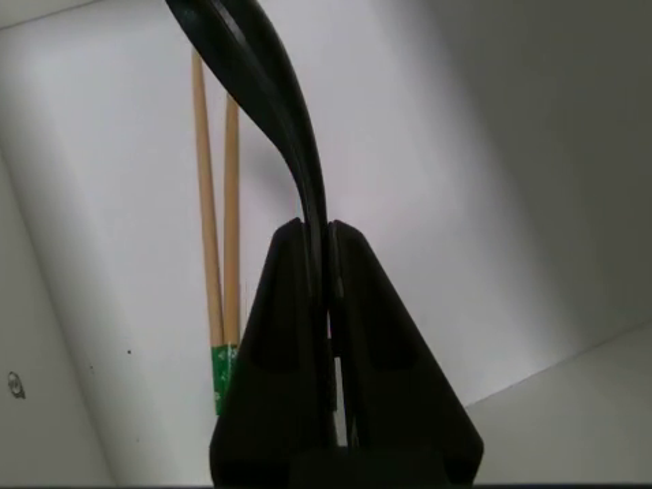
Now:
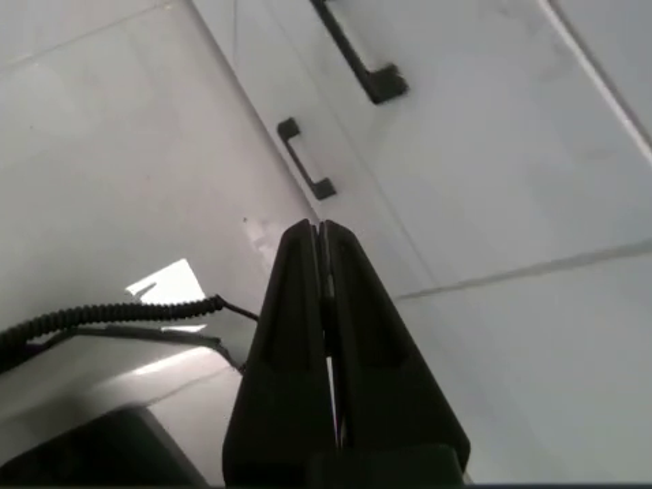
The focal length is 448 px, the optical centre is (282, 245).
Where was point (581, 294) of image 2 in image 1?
out of view
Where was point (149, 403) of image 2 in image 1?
out of view
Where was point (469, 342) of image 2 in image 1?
out of view
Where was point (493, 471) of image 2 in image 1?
out of view
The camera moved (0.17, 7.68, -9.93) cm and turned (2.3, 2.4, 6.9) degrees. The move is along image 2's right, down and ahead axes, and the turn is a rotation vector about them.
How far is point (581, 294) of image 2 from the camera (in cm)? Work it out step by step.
In image 1: out of view, so can't triangulate
Depth: about 22.5 cm
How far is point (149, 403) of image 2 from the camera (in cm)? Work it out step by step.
In image 1: out of view, so can't triangulate
Depth: about 41.4 cm
